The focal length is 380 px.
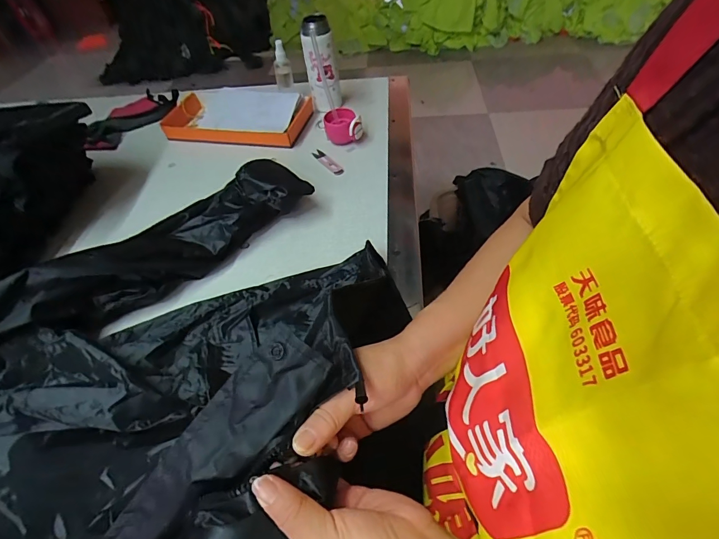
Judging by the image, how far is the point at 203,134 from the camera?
839mm

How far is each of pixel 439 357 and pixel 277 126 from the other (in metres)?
0.858

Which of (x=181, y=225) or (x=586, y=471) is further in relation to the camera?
(x=181, y=225)

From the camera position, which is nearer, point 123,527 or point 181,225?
point 123,527

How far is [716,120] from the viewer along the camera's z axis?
167mm

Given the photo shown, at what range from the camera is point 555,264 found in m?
0.221

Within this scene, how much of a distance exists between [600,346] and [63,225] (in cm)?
82.3

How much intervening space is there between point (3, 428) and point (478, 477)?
0.523 m

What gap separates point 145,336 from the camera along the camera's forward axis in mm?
535

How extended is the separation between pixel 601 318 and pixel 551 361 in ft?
0.107

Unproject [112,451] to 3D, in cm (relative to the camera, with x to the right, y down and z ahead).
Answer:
(-25.9, 19.1, 40.2)

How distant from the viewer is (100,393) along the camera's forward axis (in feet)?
1.447

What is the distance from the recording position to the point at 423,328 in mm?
307

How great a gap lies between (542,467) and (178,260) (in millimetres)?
539

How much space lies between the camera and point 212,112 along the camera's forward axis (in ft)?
3.032

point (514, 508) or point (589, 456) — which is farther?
point (514, 508)

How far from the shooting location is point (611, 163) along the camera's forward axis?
0.202 meters

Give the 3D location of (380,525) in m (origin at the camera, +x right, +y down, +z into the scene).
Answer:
(0.012, 0.148, 0.221)

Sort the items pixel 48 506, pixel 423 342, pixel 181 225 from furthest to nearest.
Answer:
pixel 181 225, pixel 48 506, pixel 423 342

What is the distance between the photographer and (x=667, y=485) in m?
0.133

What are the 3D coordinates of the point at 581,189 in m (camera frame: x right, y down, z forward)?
(0.128, -0.046, 0.221)

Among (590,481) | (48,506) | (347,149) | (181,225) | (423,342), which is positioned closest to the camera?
(590,481)

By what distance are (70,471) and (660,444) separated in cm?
50.7
